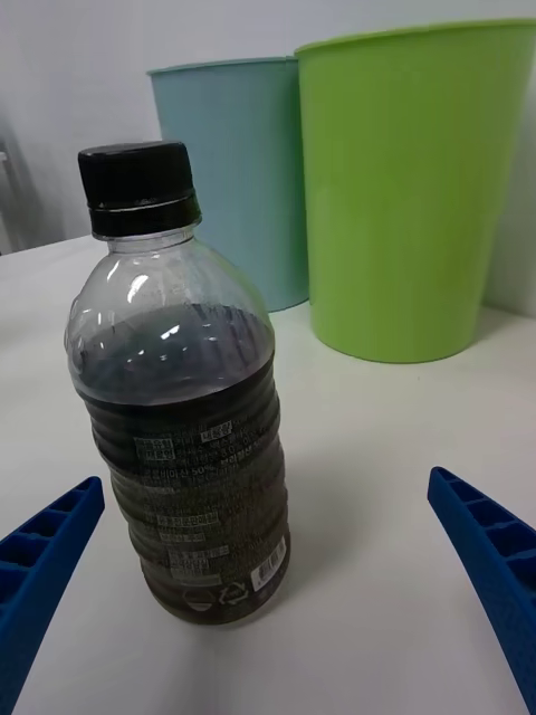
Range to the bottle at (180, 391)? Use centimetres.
12 cm.
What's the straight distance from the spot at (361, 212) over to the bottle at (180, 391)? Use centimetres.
24 cm.
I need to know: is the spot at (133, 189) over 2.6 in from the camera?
Yes.
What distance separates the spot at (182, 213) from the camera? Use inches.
5 in.
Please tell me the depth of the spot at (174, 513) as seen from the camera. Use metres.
0.15 m.
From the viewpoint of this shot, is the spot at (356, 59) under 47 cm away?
Yes.
